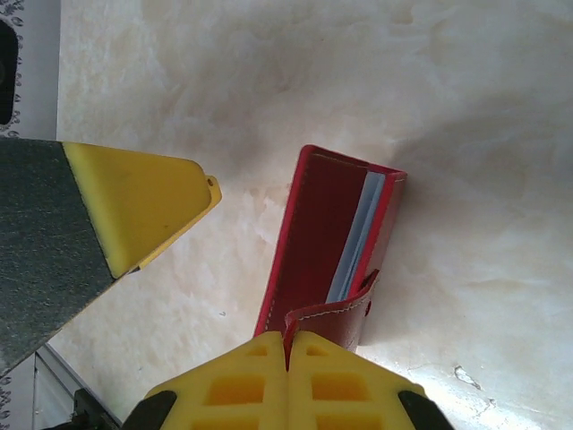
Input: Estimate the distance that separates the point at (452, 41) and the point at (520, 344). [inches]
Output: 5.7
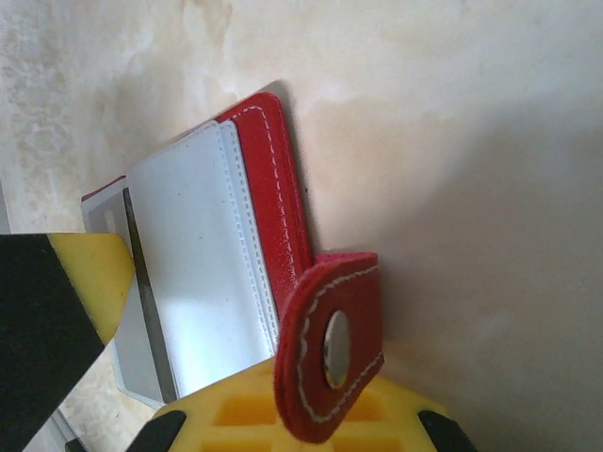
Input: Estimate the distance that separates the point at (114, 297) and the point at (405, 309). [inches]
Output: 3.5
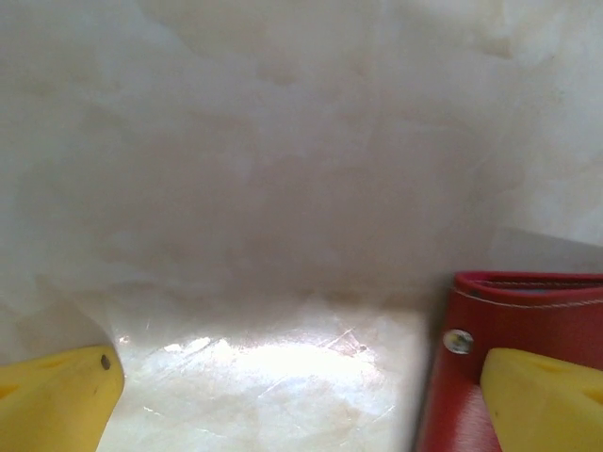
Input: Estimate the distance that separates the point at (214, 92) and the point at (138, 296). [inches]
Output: 2.0
